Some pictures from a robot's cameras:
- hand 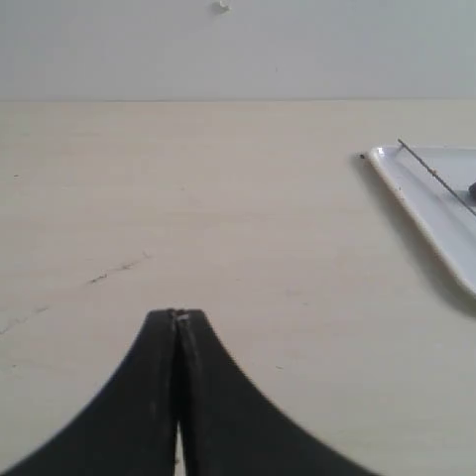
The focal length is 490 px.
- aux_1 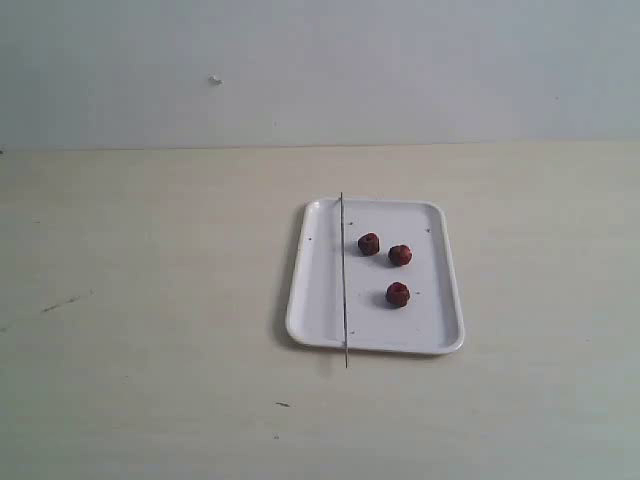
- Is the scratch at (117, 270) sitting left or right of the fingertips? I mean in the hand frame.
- Left
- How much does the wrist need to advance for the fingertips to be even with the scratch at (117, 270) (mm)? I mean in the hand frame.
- 248 millimetres
